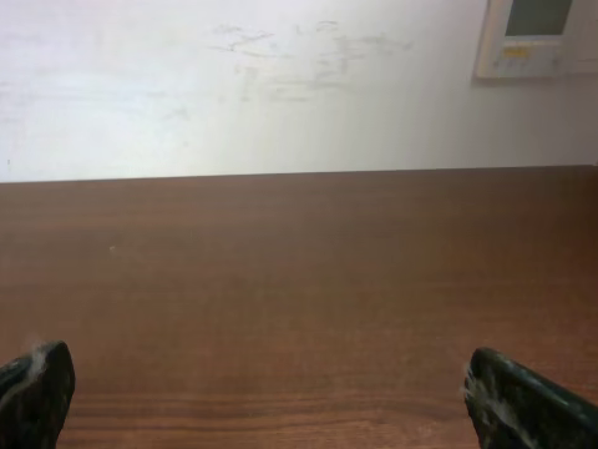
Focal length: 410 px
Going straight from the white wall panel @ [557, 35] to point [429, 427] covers 0.559 meters.
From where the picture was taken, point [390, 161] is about 0.645 meters away.
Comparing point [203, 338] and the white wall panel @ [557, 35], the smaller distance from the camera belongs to point [203, 338].
